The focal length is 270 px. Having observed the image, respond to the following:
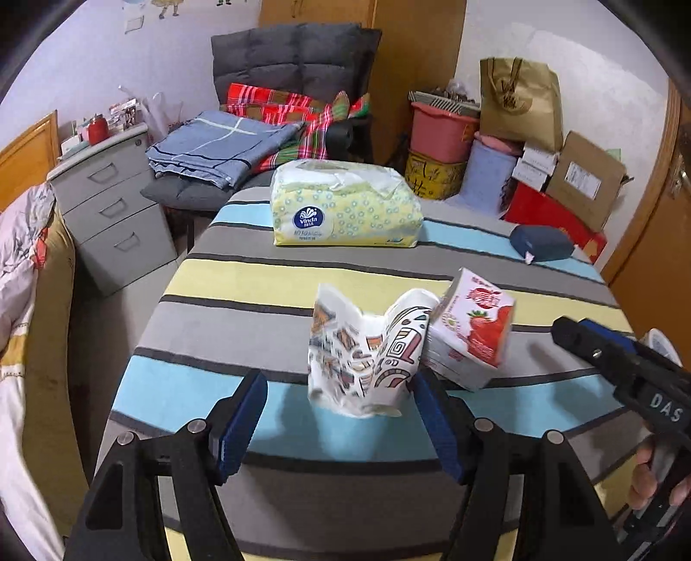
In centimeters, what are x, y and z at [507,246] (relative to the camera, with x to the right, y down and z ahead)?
(20.5, -6.9, 28.1)

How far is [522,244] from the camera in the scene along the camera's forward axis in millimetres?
264

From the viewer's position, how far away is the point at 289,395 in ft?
0.461

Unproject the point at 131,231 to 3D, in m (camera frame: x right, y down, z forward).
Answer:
(-0.759, -0.254, 0.703)

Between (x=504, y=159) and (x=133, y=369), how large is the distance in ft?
3.427

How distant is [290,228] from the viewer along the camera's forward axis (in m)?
0.212

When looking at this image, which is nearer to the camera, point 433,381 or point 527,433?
point 433,381

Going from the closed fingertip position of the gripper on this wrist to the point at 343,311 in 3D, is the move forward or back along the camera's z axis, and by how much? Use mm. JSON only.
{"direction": "forward", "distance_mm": 36}

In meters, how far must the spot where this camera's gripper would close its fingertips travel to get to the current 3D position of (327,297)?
0.054

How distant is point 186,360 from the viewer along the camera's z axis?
5.71 inches

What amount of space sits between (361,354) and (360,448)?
0.173 feet

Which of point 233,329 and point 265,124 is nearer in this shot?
point 233,329

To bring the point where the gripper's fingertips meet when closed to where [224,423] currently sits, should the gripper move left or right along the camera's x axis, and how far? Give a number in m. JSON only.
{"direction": "left", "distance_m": 0.038}

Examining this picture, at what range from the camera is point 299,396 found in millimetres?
141

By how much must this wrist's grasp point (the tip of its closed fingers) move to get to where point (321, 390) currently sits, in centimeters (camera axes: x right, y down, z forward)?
(-1.0, 0.9, -0.5)

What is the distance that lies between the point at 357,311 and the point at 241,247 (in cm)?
12.6

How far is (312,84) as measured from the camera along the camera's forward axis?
19.66 inches

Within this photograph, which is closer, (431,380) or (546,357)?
(431,380)

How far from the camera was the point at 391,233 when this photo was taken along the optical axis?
226 mm

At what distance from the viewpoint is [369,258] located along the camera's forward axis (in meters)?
0.229

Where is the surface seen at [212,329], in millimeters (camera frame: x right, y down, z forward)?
(-88, 19, 163)

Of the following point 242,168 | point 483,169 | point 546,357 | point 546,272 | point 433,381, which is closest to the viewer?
point 433,381

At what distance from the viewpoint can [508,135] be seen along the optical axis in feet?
2.068

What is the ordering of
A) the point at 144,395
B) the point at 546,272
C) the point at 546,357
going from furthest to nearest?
the point at 546,272 > the point at 546,357 > the point at 144,395

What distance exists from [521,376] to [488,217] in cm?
24.4

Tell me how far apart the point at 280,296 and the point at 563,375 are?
244 millimetres

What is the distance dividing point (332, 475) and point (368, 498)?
22mm
